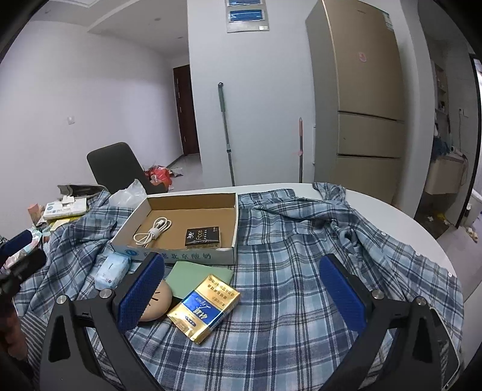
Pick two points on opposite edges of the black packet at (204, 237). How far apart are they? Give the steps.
Physical span ≈ 6.5 cm
Edges: (185, 239), (220, 236)
Span in pixels = √((220 - 185)² + (239 - 236)²) = 35 px
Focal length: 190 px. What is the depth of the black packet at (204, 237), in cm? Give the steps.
Depth = focal length · physical span / span in pixels = 190 · 6.5 / 35 = 35.3 cm
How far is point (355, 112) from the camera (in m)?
0.793
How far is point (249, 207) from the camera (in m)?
0.452
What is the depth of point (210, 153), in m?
1.477
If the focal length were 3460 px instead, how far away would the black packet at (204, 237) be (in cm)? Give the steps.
Depth = focal length · physical span / span in pixels = 3460 · 6.5 / 35 = 642.6 cm
